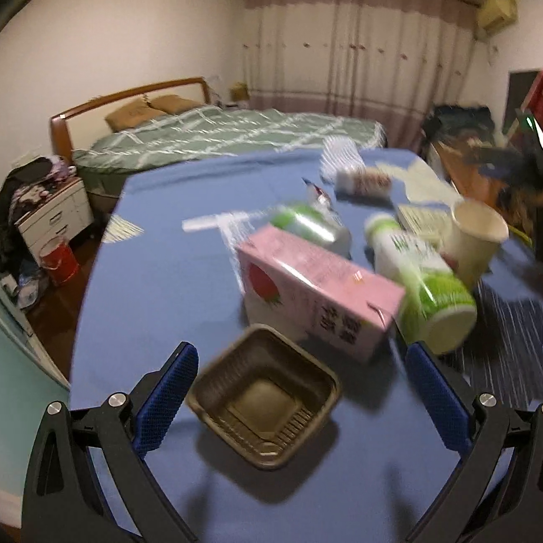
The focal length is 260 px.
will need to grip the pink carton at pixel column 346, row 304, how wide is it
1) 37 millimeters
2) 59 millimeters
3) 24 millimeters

2) 59 millimeters

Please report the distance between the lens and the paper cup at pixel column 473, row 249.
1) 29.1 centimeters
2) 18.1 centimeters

2) 18.1 centimeters

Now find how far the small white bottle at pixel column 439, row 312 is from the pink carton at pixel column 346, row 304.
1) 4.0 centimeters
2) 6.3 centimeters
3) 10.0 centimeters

2) 6.3 centimeters

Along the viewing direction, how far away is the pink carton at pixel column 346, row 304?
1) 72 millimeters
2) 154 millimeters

2) 154 millimeters

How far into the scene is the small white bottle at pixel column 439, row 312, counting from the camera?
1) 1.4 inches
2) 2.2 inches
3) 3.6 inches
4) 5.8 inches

4) 5.8 inches

